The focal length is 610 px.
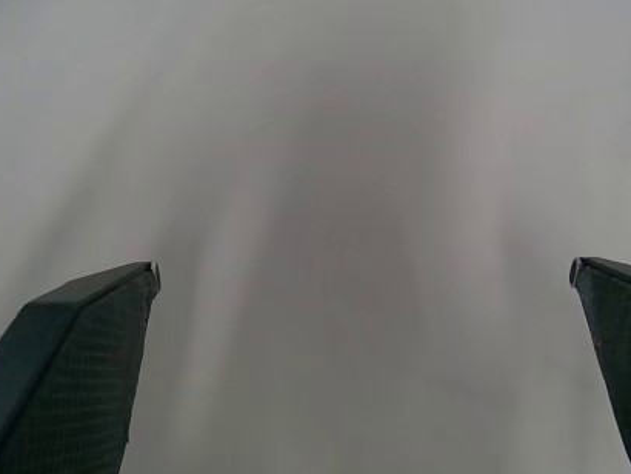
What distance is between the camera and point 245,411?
12.2 cm

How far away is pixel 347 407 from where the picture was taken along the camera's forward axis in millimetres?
122

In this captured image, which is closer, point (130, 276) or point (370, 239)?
point (130, 276)

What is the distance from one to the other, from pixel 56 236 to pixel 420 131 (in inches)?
3.73

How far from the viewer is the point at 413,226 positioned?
5.69 inches

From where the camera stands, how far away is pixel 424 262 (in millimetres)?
139

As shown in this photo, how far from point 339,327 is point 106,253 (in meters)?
0.06

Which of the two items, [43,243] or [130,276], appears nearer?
[130,276]

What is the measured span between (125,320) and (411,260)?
0.233 feet

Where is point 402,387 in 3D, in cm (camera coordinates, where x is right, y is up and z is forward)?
(1.8, -3.1, 12.4)

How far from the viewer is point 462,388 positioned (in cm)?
12.3

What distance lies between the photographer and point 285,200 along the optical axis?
0.15m

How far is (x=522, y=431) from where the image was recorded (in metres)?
0.12

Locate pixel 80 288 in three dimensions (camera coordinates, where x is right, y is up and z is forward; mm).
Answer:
(-32, -7, 83)

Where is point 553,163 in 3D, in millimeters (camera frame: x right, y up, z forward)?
(61, 19, 153)

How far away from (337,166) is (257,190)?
0.02 m

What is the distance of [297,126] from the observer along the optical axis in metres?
0.16

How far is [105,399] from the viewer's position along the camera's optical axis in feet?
0.26

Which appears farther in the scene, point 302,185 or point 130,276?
point 302,185

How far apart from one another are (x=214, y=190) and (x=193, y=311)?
0.03 m

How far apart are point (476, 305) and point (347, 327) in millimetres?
29
